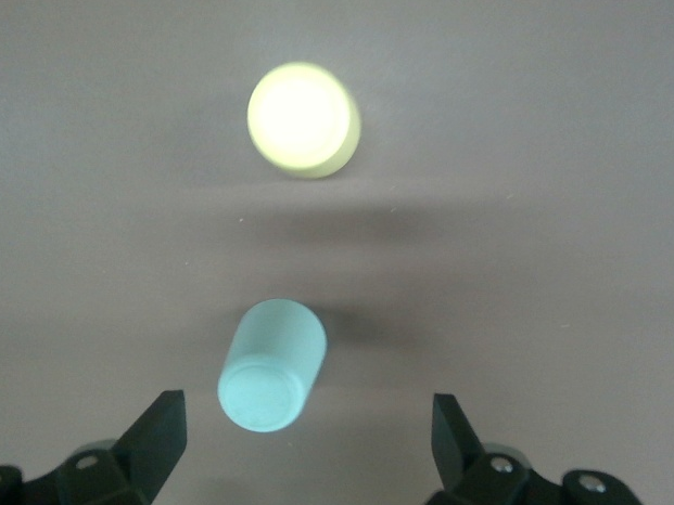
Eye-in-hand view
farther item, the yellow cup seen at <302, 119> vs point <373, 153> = Point <373, 153>
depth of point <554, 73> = 30 cm
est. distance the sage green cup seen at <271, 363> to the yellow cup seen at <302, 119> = 15 cm
